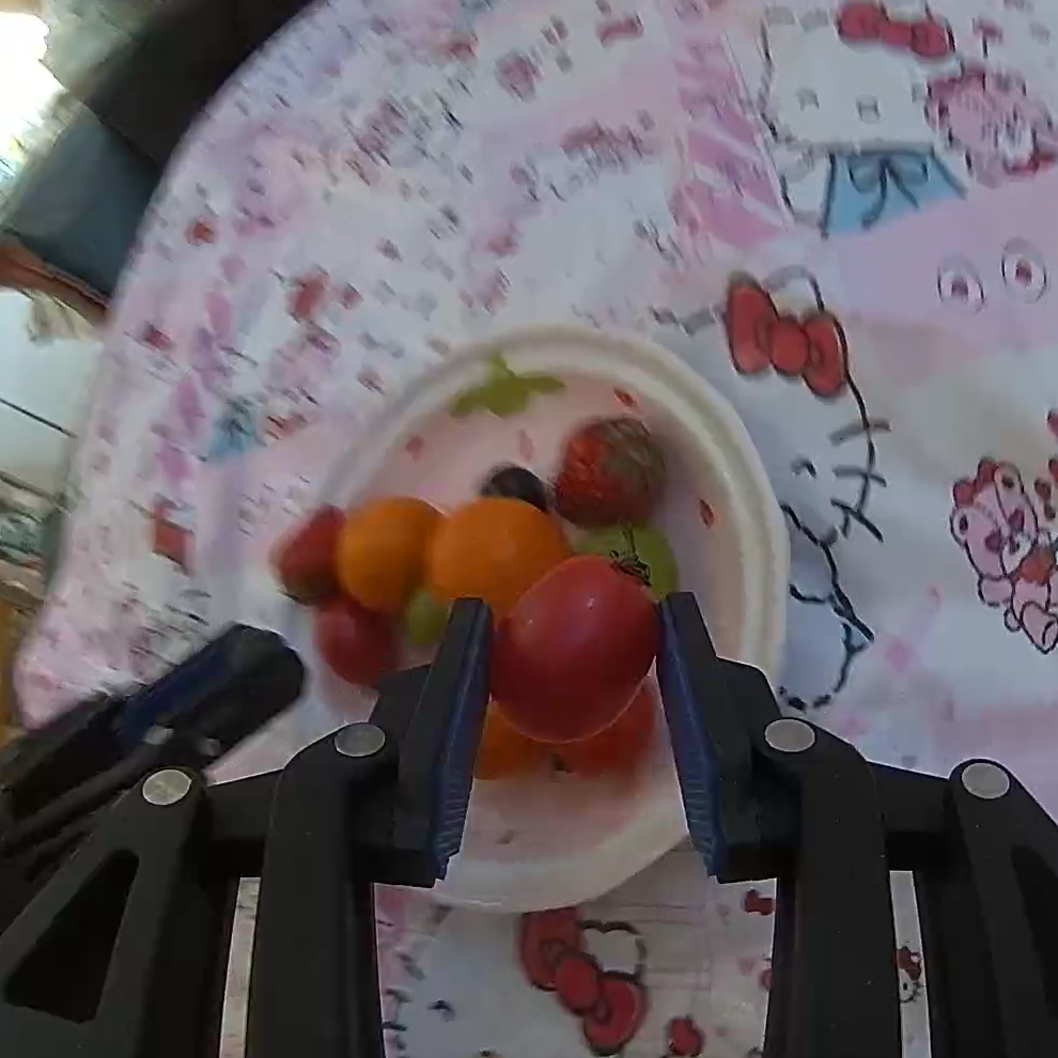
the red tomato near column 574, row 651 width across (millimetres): 28
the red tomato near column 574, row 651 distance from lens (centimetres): 11
